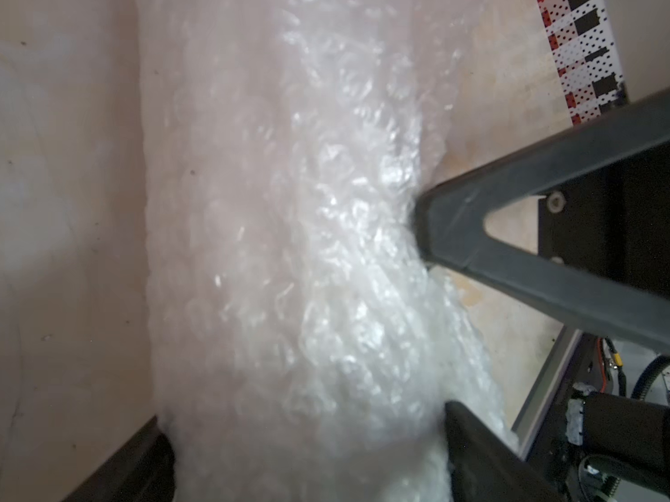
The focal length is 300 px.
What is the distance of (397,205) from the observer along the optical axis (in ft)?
0.243

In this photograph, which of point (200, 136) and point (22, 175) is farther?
point (22, 175)

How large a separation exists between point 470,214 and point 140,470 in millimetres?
97

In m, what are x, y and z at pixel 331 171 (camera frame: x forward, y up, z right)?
(0.065, 0.016, -0.001)

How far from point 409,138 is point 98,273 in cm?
11.0

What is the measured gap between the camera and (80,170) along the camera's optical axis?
0.327 feet

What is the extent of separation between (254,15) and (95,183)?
84 mm

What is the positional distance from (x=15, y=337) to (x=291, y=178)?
0.337 ft

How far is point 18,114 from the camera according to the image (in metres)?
0.091

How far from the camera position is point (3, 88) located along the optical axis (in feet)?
0.293

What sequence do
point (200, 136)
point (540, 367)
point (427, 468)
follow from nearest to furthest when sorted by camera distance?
point (200, 136) → point (427, 468) → point (540, 367)

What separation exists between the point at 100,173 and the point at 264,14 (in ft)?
0.277

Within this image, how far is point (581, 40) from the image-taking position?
0.416 metres

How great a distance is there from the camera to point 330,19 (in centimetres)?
6.5

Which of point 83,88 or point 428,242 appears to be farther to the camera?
point 83,88

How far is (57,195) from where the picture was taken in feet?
0.313

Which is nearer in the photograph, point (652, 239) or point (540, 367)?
point (652, 239)

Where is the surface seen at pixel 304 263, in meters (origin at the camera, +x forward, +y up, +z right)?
(0.064, -0.003, -0.007)

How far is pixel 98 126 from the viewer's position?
103 millimetres

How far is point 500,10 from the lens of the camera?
0.315m

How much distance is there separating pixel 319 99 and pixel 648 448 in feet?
1.133

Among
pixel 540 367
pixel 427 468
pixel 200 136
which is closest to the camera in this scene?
pixel 200 136

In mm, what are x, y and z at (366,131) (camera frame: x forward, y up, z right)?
(69, 25, 7)
